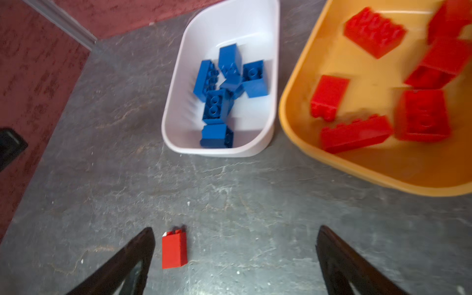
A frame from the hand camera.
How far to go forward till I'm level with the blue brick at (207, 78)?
24.2 cm
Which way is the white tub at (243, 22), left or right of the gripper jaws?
right
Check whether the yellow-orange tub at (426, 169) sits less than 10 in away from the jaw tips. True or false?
true
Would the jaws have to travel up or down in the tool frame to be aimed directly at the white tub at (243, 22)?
up
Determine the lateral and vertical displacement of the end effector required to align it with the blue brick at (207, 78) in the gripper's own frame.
4.1 cm to the left; 5.2 cm up
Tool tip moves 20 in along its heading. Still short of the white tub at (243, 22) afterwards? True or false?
false
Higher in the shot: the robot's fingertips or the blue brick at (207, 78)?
the blue brick at (207, 78)
